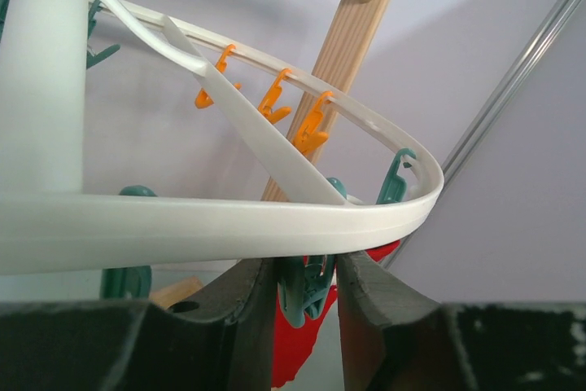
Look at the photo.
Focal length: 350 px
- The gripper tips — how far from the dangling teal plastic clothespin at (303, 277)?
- 2 cm.
